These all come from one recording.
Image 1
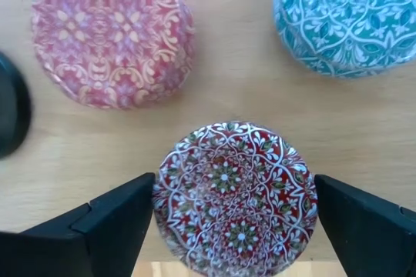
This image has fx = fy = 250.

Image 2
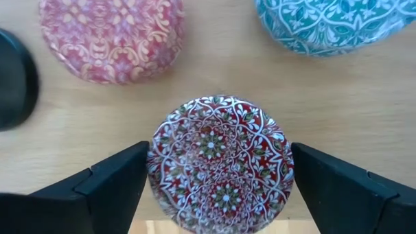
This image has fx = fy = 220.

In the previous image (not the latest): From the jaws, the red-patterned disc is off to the left as seen in the photo.
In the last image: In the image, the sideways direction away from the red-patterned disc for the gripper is right.
